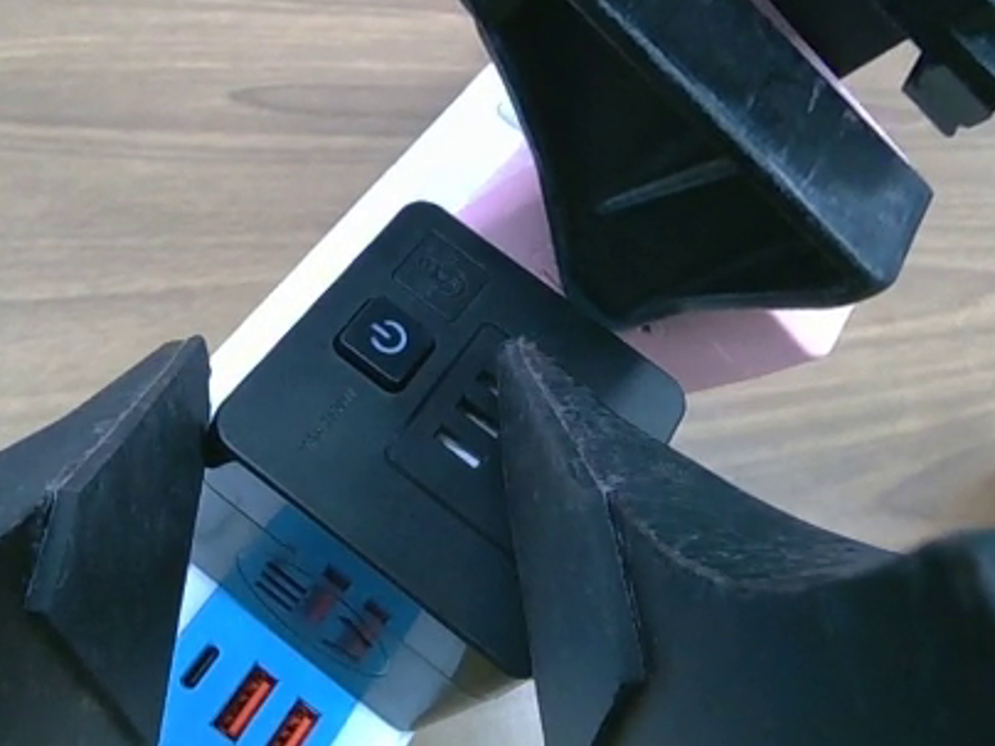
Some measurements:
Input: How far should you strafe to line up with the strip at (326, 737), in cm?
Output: The side offset from the fingertips to the strip at (326, 737) works out to 0.6cm to the left.
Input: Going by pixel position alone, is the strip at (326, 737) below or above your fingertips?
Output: The strip at (326, 737) appears below the fingertips in the image.
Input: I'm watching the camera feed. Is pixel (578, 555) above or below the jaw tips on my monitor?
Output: In the 2D image, pixel (578, 555) is below the jaw tips.
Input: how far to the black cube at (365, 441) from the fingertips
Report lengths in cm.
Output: Distance from the fingertips to the black cube at (365, 441): 1.4cm.
